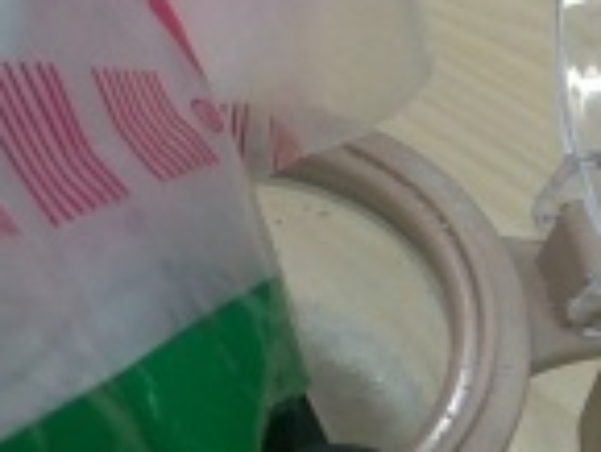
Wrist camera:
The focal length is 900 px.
<question>How far from the camera would you say the surface at (507,313) is?</question>
<answer>Approximately 12.9 cm.</answer>
<question>How far from the camera would you say the surface at (503,346) is?</question>
<answer>Approximately 12.6 cm.</answer>
<question>How far from the camera would you say the surface at (449,147) is?</question>
<answer>Approximately 27.1 cm.</answer>
<question>How far from the camera would you say the surface at (574,147) is?</question>
<answer>Approximately 12.6 cm.</answer>
<question>How far from the camera would you say the surface at (540,275) is?</question>
<answer>Approximately 13.4 cm.</answer>
